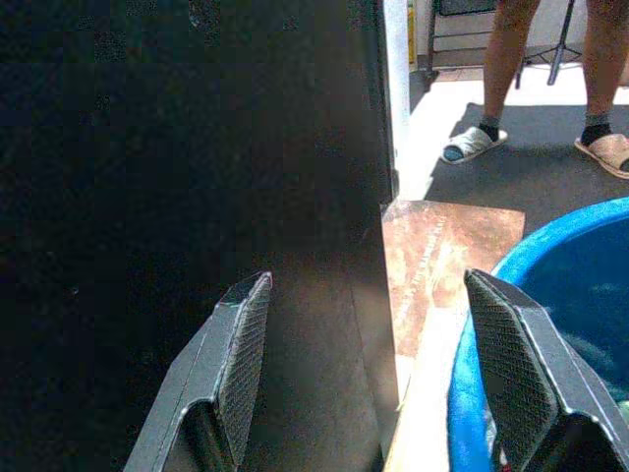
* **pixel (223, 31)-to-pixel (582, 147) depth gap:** 1.087 meters
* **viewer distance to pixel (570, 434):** 0.066 meters
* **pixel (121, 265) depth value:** 0.135 meters
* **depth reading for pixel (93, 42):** 0.117 meters
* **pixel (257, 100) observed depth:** 0.199 meters
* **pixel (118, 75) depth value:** 0.126 meters
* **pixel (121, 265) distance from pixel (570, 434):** 0.131 meters
